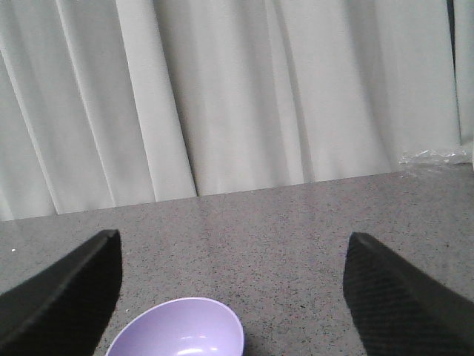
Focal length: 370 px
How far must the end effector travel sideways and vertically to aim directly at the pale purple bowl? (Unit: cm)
Approximately 4.6 cm to the left and 23.4 cm down.
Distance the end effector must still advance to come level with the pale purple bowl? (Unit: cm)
21.3 cm in the pointing direction.
